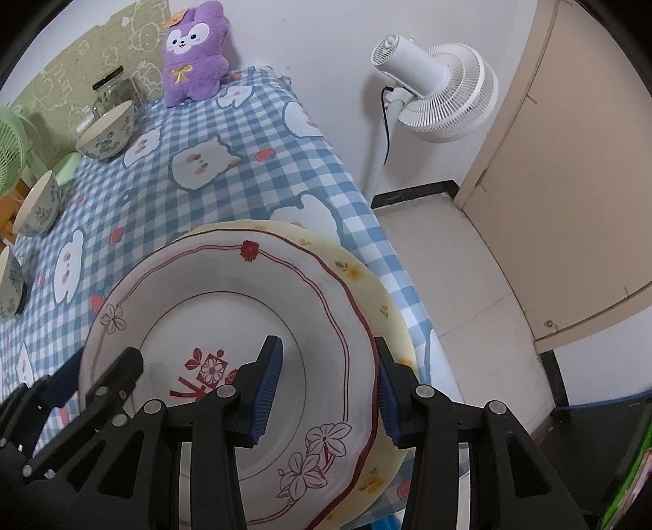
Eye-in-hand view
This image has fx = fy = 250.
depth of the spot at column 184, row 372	12.6 cm
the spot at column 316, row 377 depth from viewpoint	11.0 cm
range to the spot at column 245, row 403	7.1 cm
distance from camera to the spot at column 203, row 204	22.0 cm
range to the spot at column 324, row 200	21.8 cm
